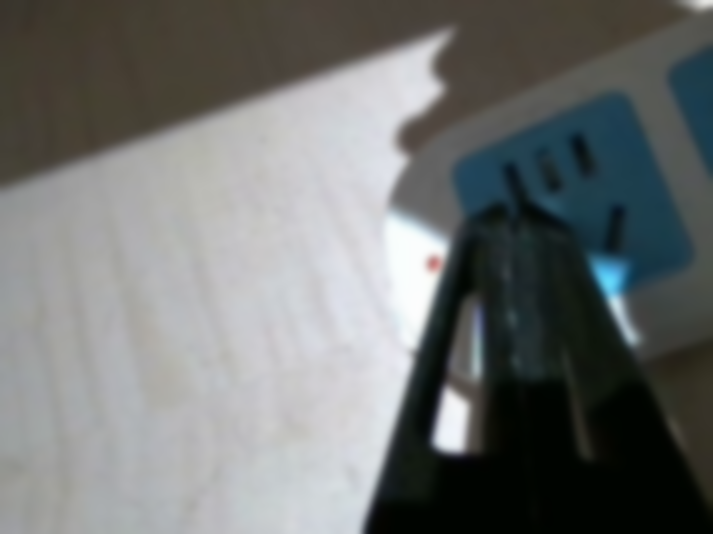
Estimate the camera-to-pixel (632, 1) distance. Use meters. 0.180 m
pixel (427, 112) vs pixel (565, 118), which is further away pixel (427, 112)
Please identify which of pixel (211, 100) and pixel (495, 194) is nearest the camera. pixel (495, 194)
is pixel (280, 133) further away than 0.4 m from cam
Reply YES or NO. NO
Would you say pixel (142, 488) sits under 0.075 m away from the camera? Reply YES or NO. NO
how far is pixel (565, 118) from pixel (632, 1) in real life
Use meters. 0.078 m
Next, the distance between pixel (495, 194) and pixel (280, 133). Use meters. 0.087 m
